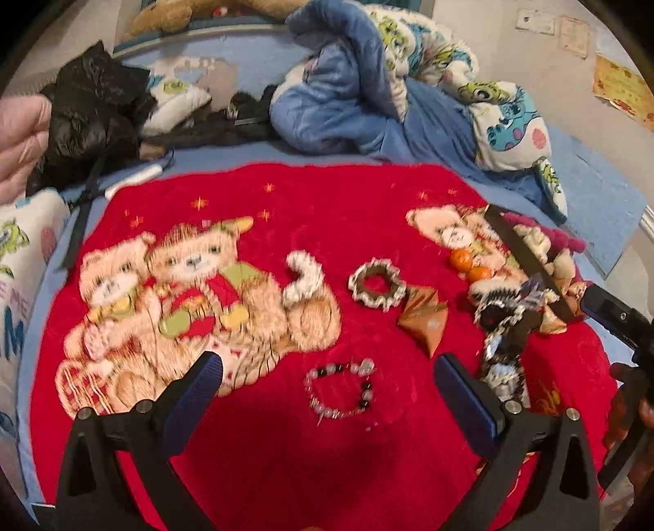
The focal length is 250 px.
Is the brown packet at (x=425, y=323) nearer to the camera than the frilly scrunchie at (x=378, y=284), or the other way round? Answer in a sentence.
Weighing the frilly scrunchie at (x=378, y=284) against the brown packet at (x=425, y=323) for camera distance, the nearer is the brown packet.
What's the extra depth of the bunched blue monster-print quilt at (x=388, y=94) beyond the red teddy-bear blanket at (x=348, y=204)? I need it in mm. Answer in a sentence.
The camera's distance to the bunched blue monster-print quilt at (x=388, y=94) is greater than its distance to the red teddy-bear blanket at (x=348, y=204) by 124 mm.
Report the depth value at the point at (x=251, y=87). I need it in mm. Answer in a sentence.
The point at (x=251, y=87) sits 800 mm from the camera.
